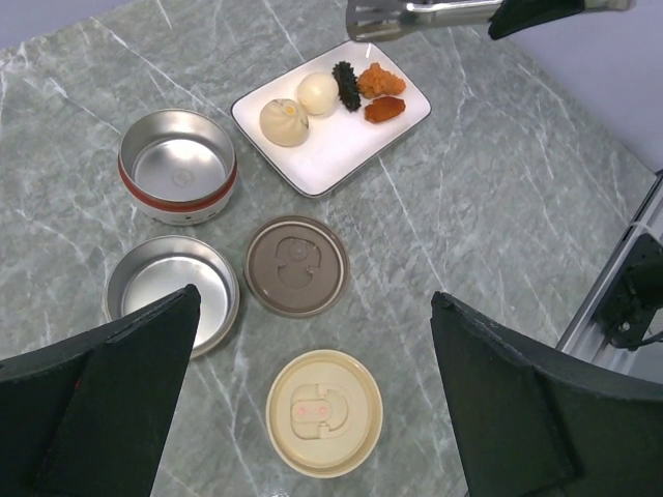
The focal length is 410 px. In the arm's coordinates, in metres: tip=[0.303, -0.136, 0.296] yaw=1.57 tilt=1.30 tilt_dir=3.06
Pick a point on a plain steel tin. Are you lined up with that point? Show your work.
Plain steel tin: at (160, 266)
Spot straight below the gripper: (251, 378)
Offset right in the picture ≈ -0.100 m
Offset up in the picture ≈ 0.101 m
Picture right, in the arm's axes = (cos(yaw), sin(yaw)) = (cos(1.57), sin(1.57)) = (0.001, 1.000)
Picture up, in the arm's axes = (-sin(yaw), cos(yaw)) = (-1.000, 0.001)
Move = offset right × picture right + offset up × picture up = -0.100 × (0.001, 1.000) + 0.101 × (-1.000, 0.001) = (-0.101, -0.100) m
Target = tip + move = (0.303, -0.136) + (-0.101, -0.100) = (0.202, -0.236) m
Length of the move = √((-0.101)² + (-0.100)²) = 0.142 m
Lined up (within 0.02 m)? 0.142 ≥ 0.02, so no
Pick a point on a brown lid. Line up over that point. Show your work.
Brown lid: at (297, 263)
Spot straight below the gripper: (251, 378)
Offset right in the picture ≈ 0.041 m
Offset up in the picture ≈ 0.124 m
Picture right, in the arm's axes = (cos(yaw), sin(yaw)) = (cos(1.57), sin(1.57)) = (0.001, 1.000)
Picture up, in the arm's axes = (-sin(yaw), cos(yaw)) = (-1.000, 0.001)
Move = offset right × picture right + offset up × picture up = 0.041 × (0.001, 1.000) + 0.124 × (-1.000, 0.001) = (-0.124, 0.041) m
Target = tip + move = (0.303, -0.136) + (-0.124, 0.041) = (0.179, -0.095) m
Length of the move = √((-0.124)² + 0.041²) = 0.131 m
Lined up already (within 0.02 m)? 0.131 ≥ 0.02, so no
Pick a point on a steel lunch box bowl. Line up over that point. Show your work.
Steel lunch box bowl: at (176, 159)
Spot straight below the gripper: (251, 378)
Offset right in the picture ≈ -0.103 m
Offset up in the picture ≈ 0.227 m
Picture right, in the arm's axes = (cos(yaw), sin(yaw)) = (cos(1.57), sin(1.57)) = (0.001, 1.000)
Picture up, in the arm's axes = (-sin(yaw), cos(yaw)) = (-1.000, 0.001)
Move = offset right × picture right + offset up × picture up = -0.103 × (0.001, 1.000) + 0.227 × (-1.000, 0.001) = (-0.227, -0.103) m
Target = tip + move = (0.303, -0.136) + (-0.227, -0.103) = (0.076, -0.239) m
Length of the move = √((-0.227)² + (-0.103)²) = 0.249 m
Lined up already (within 0.02 m)? 0.249 ≥ 0.02, so no
